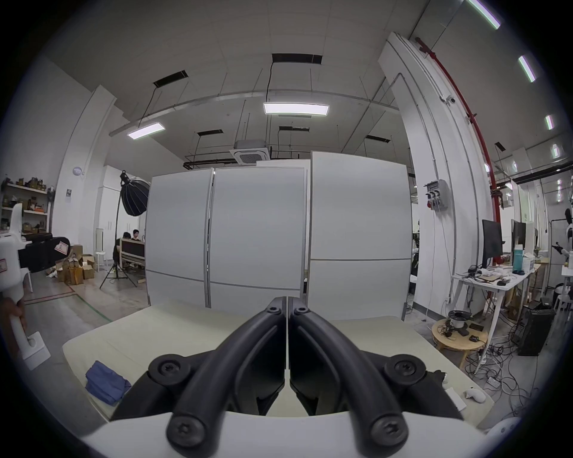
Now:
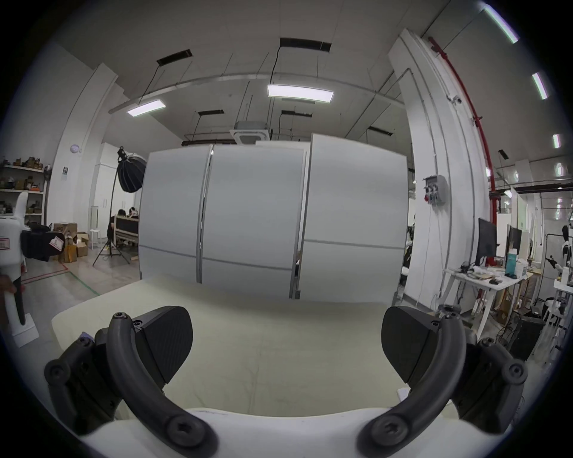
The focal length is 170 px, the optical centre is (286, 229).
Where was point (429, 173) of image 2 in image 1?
[430, 179]
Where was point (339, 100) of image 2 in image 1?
[335, 112]
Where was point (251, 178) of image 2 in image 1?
[254, 199]
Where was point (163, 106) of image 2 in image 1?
[162, 128]
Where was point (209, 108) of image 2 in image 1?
[208, 128]
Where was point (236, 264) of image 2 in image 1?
[244, 286]
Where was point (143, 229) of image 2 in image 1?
[149, 254]
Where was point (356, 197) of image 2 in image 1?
[359, 211]
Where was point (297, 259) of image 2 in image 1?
[304, 277]
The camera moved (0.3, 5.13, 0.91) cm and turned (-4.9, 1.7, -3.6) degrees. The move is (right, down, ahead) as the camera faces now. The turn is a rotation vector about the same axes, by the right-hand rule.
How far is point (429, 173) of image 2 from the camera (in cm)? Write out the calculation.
Same point in image 1: (430, 179)
Lens distortion: too large to triangulate
Depth by eye ≈ 183.6 cm
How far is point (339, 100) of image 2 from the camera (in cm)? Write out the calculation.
Same point in image 1: (335, 112)
Lens distortion: too large to triangulate
Depth by eye ≈ 474.7 cm
